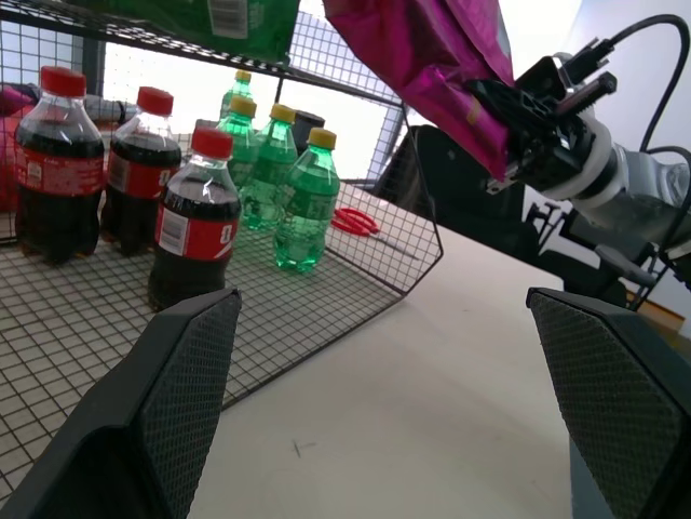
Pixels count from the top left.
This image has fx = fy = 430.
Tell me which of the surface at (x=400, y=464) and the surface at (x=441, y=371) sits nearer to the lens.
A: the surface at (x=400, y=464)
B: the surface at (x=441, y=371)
A: the surface at (x=400, y=464)
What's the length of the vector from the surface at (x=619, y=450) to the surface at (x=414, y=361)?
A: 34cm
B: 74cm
A: 34cm
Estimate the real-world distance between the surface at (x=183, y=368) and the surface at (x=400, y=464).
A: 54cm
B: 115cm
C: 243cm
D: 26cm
D: 26cm
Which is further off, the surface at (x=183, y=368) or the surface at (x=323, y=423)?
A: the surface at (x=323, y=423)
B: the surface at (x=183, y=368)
A: the surface at (x=323, y=423)
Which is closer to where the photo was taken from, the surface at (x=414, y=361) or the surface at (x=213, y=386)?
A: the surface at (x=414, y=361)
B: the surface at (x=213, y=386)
B: the surface at (x=213, y=386)
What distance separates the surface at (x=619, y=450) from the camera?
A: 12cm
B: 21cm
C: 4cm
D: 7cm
D: 7cm
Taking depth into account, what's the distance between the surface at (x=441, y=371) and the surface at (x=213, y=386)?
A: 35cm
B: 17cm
A: 35cm
